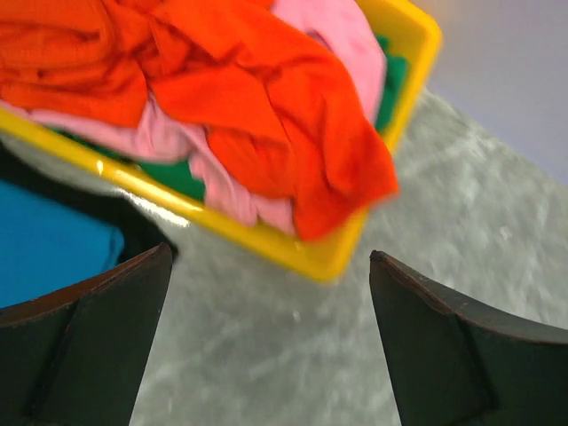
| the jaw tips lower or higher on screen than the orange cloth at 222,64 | lower |
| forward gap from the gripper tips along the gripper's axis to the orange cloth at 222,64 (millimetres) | 167 |
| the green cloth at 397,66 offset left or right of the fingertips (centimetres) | right by 10 |
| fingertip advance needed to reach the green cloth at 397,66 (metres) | 0.20 |
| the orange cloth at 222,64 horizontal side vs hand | left |
